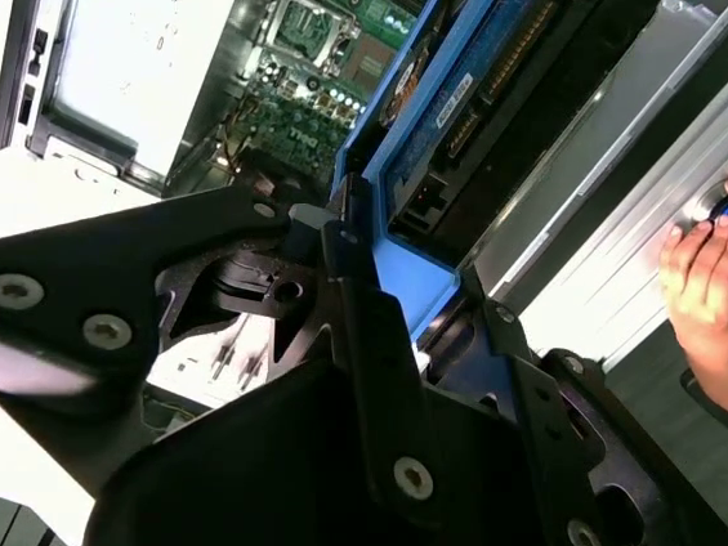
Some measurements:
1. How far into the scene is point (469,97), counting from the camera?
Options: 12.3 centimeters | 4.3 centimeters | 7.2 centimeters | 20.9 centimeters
12.3 centimeters
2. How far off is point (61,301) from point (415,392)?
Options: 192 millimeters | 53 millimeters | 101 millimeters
53 millimeters
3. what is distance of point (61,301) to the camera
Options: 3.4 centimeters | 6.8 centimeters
6.8 centimeters
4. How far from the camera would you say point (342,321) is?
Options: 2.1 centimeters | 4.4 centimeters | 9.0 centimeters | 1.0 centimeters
9.0 centimeters
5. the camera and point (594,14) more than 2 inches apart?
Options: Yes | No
Yes
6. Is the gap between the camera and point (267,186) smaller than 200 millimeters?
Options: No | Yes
No
